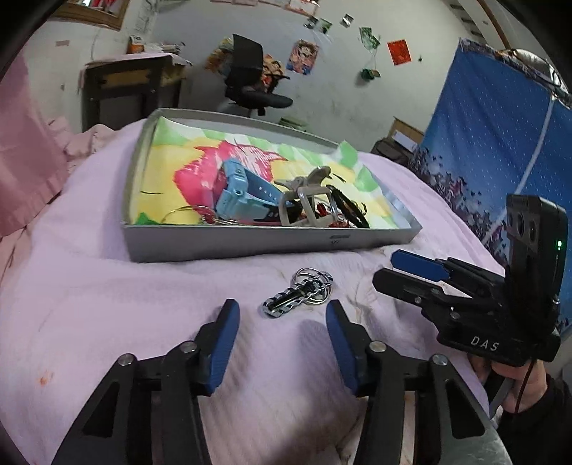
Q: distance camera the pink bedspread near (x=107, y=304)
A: 8.5 centimeters
